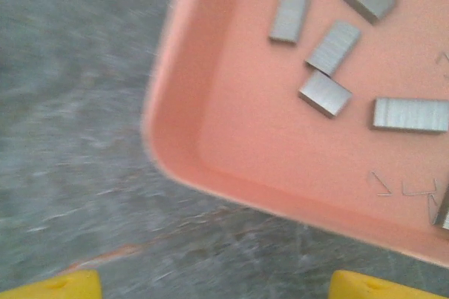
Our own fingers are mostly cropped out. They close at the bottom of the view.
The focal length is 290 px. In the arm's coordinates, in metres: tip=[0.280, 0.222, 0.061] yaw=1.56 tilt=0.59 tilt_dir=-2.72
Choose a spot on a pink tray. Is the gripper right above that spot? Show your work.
Pink tray: at (197, 156)
Where the gripper would land: (240, 257)
Gap right in the image ~ -0.019 m
Gap up in the image ~ 0.048 m
Image right, in the arm's axes = (cos(yaw), sin(yaw)) = (cos(1.56), sin(1.56)) = (0.011, 1.000)
Image up, in the arm's axes = (-sin(yaw), cos(yaw)) = (-1.000, 0.011)
Move = gap right * image right + gap up * image up = -0.019 * (0.011, 1.000) + 0.048 * (-1.000, 0.011) = (-0.048, -0.018) m
Goal = tip + move = (0.280, 0.222) + (-0.048, -0.018) = (0.232, 0.204) m
Length of the move = sqrt((-0.048)**2 + (-0.018)**2) = 0.051 m
Lined up (within 0.02 m)? 0.051 >= 0.02, so no
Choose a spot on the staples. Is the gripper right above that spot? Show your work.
Staples: at (335, 46)
Where the gripper would land: (240, 257)
Gap right in the image ~ 0.044 m
Gap up in the image ~ 0.092 m
Image right, in the arm's axes = (cos(yaw), sin(yaw)) = (cos(1.56), sin(1.56)) = (0.011, 1.000)
Image up, in the arm's axes = (-sin(yaw), cos(yaw)) = (-1.000, 0.011)
Move = gap right * image right + gap up * image up = 0.044 * (0.011, 1.000) + 0.092 * (-1.000, 0.011) = (-0.092, 0.045) m
Goal = tip + move = (0.280, 0.222) + (-0.092, 0.045) = (0.188, 0.267) m
Length of the move = sqrt((-0.092)**2 + 0.045**2) = 0.102 m
Lined up (within 0.02 m)? 0.102 >= 0.02, so no
